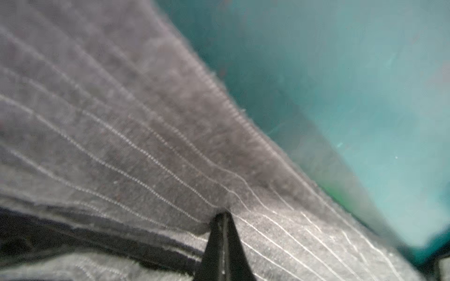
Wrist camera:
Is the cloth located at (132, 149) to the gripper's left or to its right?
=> Left, that's it.
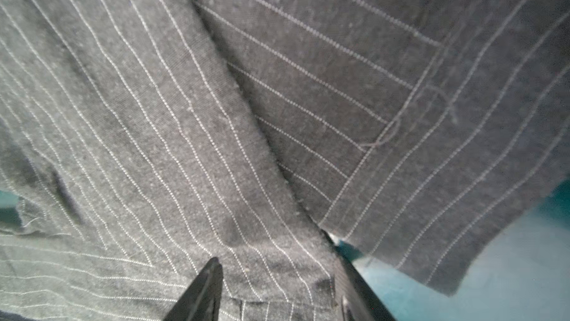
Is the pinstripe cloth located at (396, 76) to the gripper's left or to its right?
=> Right, that's it.
